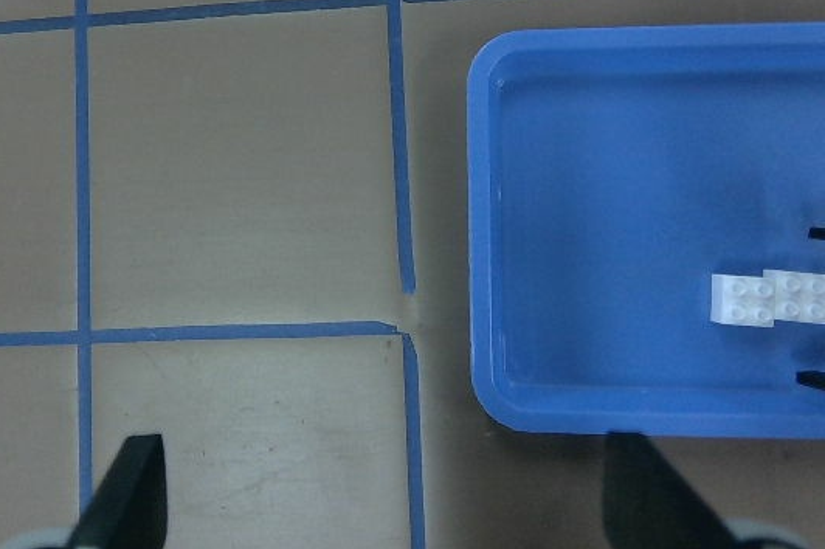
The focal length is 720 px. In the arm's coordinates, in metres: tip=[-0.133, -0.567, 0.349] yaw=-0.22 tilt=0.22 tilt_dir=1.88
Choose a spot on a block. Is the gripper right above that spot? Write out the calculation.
Block: pixel (740, 296)
Spot straight below the gripper: (408, 304)
Error right in the image ≈ 0.216 m
Error up in the image ≈ 0.007 m
Image right, in the arm's axes = (cos(yaw), sin(yaw)) = (cos(-0.22), sin(-0.22)) = (0.976, -0.218)
Image up, in the arm's axes = (-sin(yaw), cos(yaw)) = (0.218, 0.976)
Move = error right × image right + error up × image up = 0.216 × (0.976, -0.218) + 0.007 × (0.218, 0.976) = (0.212, -0.040) m
Target = tip + move = (-0.133, -0.567) + (0.212, -0.040) = (0.079, -0.607) m
Distance to move = √(0.212² + (-0.040)²) = 0.216 m
Lined up (within 0.02 m)? 0.216 ≥ 0.02, so no
